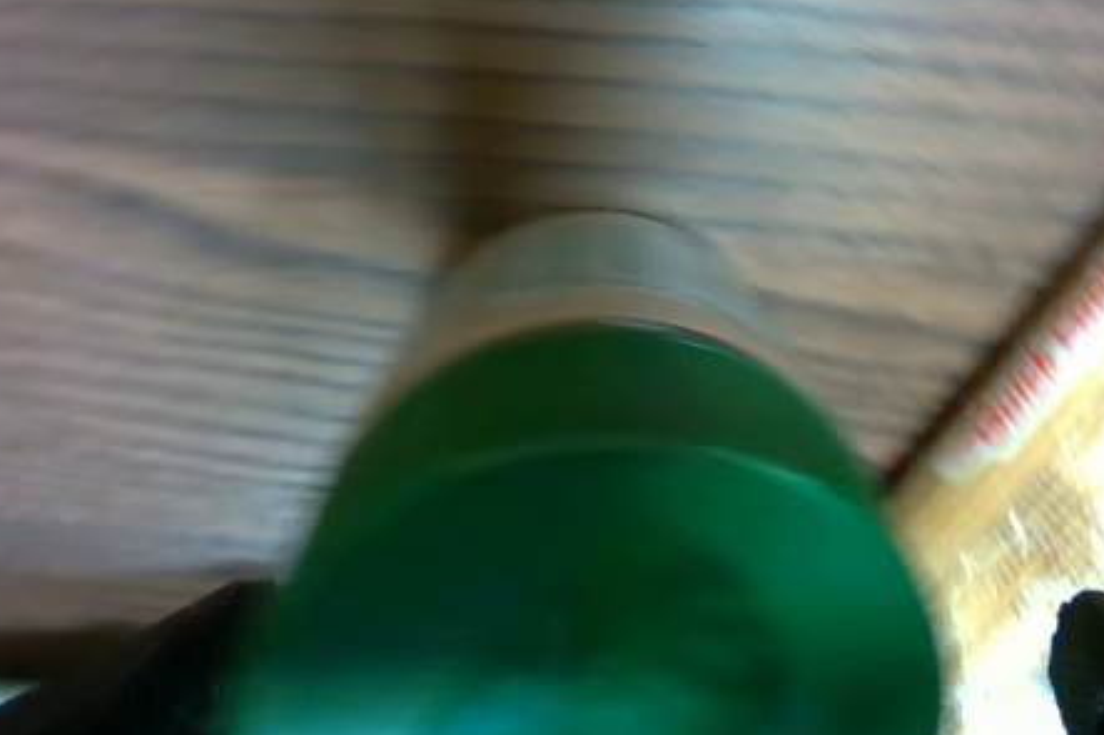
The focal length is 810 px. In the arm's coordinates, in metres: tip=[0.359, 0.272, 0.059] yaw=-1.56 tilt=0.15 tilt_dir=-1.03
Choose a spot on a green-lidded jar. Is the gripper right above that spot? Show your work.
Green-lidded jar: at (596, 599)
Spot straight below the gripper: (669, 629)
Offset right in the picture ≈ -0.008 m
Offset up in the picture ≈ 0.020 m
Picture right, in the arm's axes = (cos(yaw), sin(yaw)) = (cos(-1.56), sin(-1.56)) = (0.011, -1.000)
Picture up, in the arm's axes = (-sin(yaw), cos(yaw)) = (1.000, 0.011)
Move = offset right × picture right + offset up × picture up = -0.008 × (0.011, -1.000) + 0.020 × (1.000, 0.011) = (0.020, 0.008) m
Target = tip + move = (0.359, 0.272) + (0.020, 0.008) = (0.379, 0.280) m
Length of the move = √(0.020² + 0.008²) = 0.022 m
Lined up (within 0.02 m)? 0.022 ≥ 0.02, so no
